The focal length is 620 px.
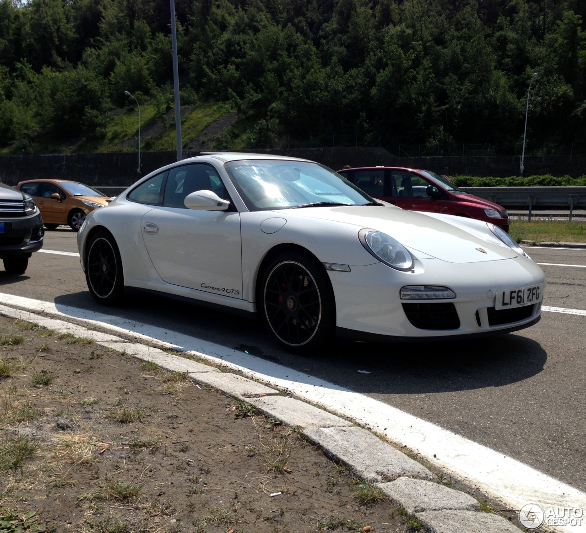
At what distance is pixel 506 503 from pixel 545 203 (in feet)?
62.6

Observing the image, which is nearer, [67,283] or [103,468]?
[103,468]

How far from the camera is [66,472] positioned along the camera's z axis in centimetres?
245

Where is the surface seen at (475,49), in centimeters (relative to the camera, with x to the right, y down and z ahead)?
(1924, -2291, 6519)

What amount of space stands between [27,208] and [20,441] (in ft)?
20.7

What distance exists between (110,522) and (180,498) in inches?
10.9

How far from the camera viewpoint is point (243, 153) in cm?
568

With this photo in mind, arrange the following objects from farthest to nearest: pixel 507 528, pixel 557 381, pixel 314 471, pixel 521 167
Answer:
pixel 521 167, pixel 557 381, pixel 314 471, pixel 507 528

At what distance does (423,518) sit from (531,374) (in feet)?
7.27

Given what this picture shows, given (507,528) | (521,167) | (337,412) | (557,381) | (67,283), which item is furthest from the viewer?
(521,167)

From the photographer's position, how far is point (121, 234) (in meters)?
5.83

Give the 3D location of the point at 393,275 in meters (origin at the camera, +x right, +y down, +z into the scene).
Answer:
(0.64, 0.06, 3.96)

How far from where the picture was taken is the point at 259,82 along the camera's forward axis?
73.6 metres

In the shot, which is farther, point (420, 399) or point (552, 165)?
point (552, 165)

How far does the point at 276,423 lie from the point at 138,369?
1223mm

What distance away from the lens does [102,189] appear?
2911 centimetres

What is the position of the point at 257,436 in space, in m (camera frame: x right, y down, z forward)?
(-0.16, 0.78, 2.84)

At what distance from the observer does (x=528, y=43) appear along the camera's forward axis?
69.9 m

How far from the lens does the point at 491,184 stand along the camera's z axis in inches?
1439

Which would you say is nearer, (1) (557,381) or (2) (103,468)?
(2) (103,468)

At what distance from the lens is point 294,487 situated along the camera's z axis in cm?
242

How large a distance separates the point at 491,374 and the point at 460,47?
70254 millimetres

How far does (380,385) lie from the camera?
386 cm
